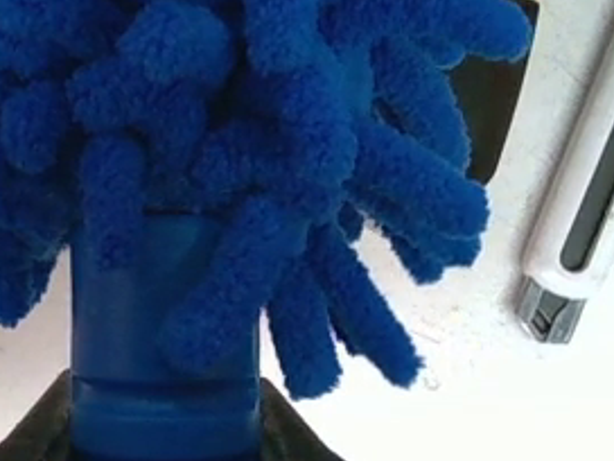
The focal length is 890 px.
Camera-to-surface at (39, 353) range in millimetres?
301 mm

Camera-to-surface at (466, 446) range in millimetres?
315 mm

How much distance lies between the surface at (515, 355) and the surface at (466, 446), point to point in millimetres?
36 mm

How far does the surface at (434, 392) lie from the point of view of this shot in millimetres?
315 mm

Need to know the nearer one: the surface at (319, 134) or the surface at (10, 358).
The surface at (319, 134)

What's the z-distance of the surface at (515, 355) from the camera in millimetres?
318 mm

